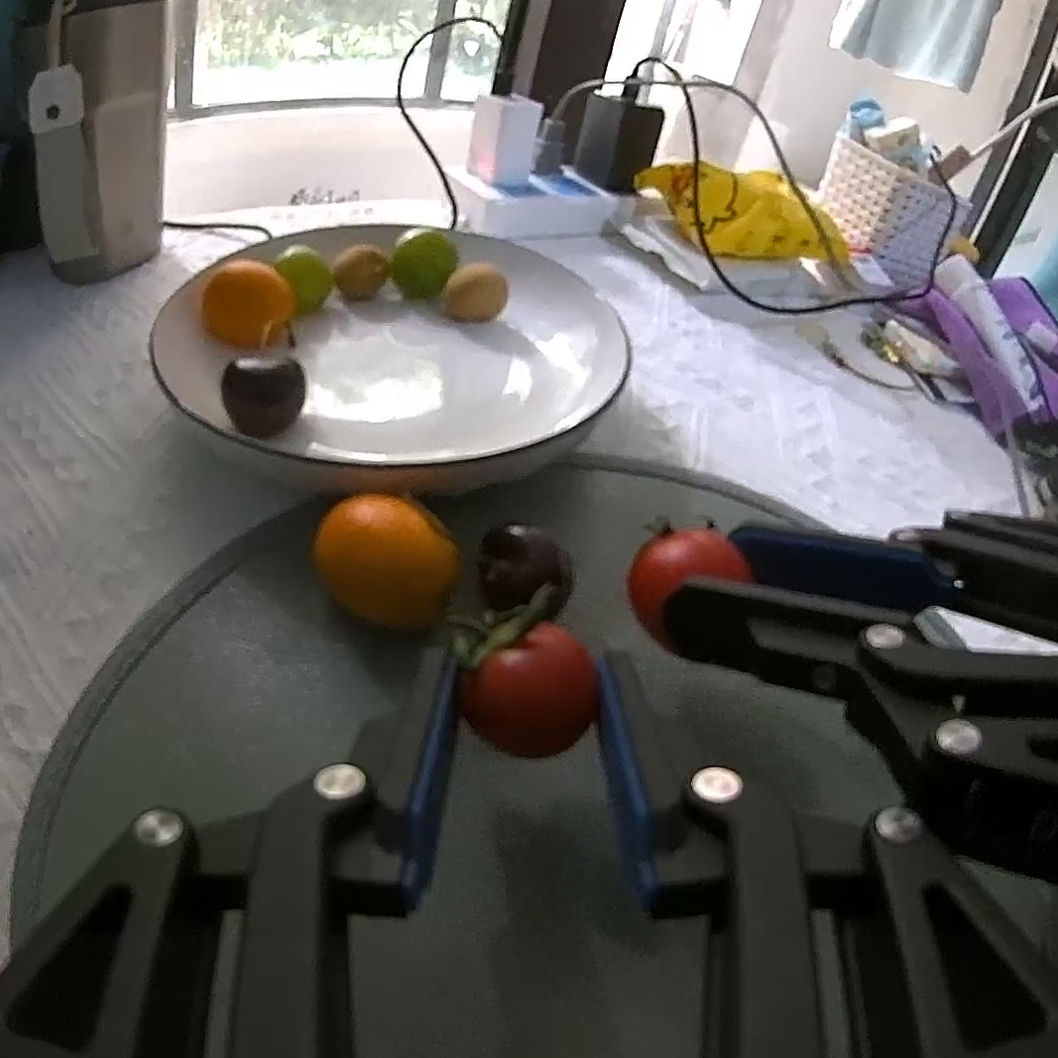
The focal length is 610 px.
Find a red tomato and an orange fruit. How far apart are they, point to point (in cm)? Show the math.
Red tomato: at (529, 700), depth ~ 10.5 cm
Orange fruit: at (387, 561), depth ~ 13.6 cm
Gap across the image ~ 3.9 cm
Depth gap = 13.6 - 10.5 = 3.1 cm
Distance = sqrt(gap across the image**2 + depth gap**2) = sqrt(3.9**2 + 3.1**2) = 5.0 cm
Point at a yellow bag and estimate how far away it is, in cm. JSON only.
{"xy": [756, 216], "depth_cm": 31.2}
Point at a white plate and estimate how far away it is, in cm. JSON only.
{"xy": [419, 400], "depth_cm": 21.4}
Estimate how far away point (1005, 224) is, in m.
0.668
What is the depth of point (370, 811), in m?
0.075
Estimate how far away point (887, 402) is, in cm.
30.1
